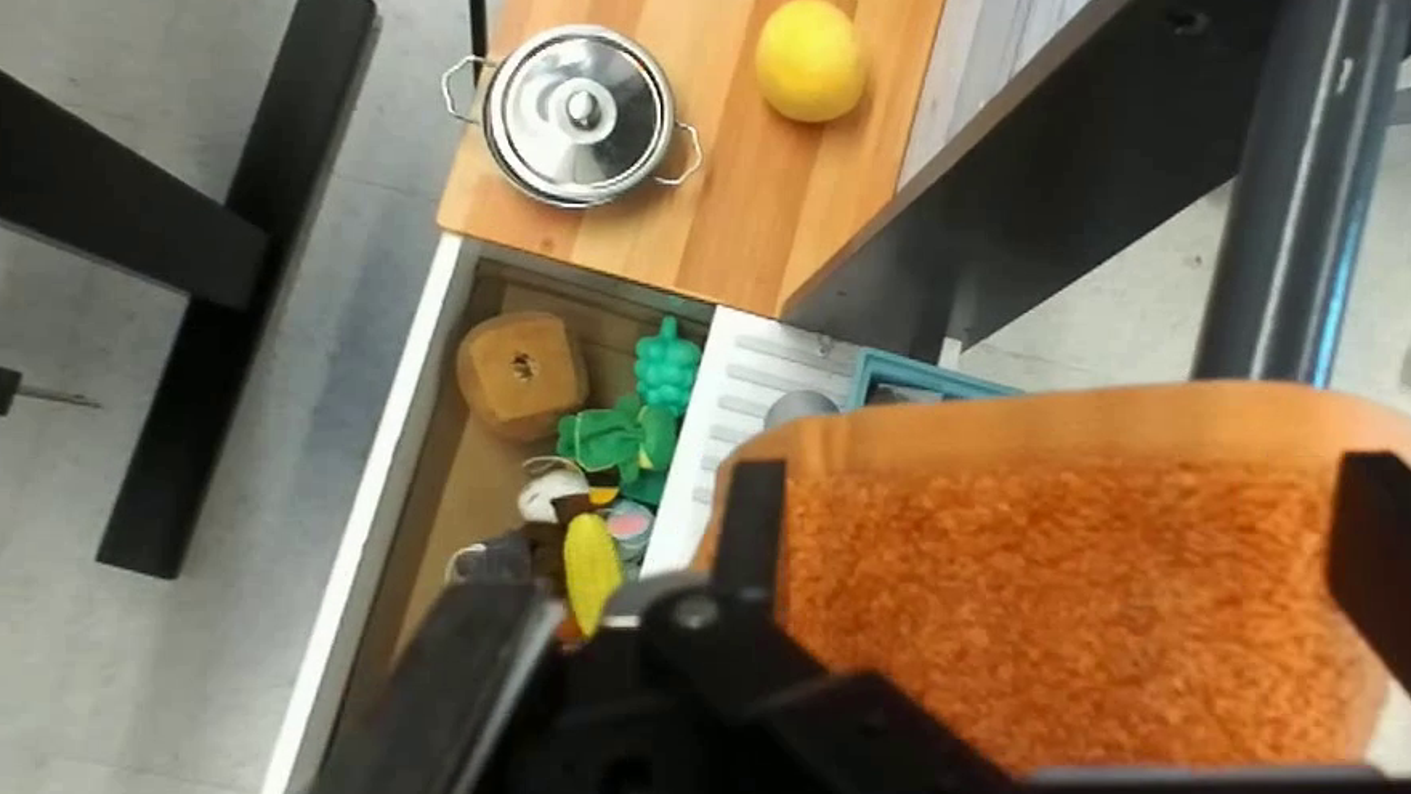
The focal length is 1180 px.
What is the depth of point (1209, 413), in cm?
17.4
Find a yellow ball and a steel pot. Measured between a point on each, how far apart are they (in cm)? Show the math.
Yellow ball: pixel (808, 61), depth ~ 63.2 cm
Steel pot: pixel (581, 122), depth ~ 62.5 cm
Offset across the image ~ 12.5 cm
Depth offset = 63.2 - 62.5 = 0.7 cm
Total distance = sqrt(offset across the image**2 + depth offset**2) = sqrt(12.5**2 + 0.7**2) = 12.5 cm
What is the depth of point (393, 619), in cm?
68.2
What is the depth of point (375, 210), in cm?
117.7
